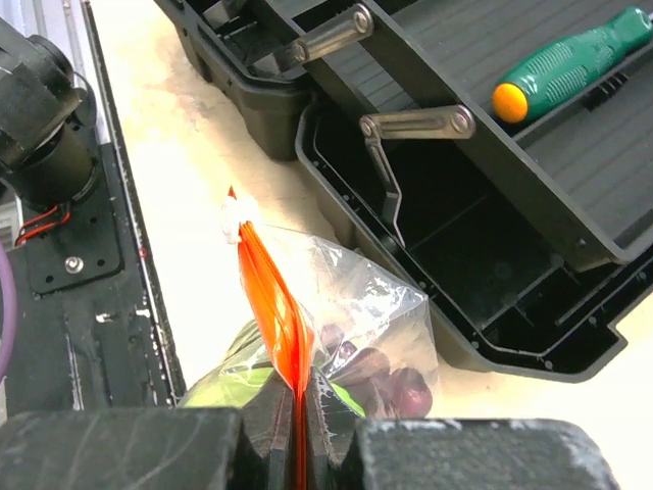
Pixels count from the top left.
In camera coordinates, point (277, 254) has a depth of 14.9 cm.
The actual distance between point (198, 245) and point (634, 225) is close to 29.2 cm.
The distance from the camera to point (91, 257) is 34.4 cm.
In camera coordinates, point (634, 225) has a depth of 18.4 cm.
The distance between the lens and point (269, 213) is 37.6 cm.
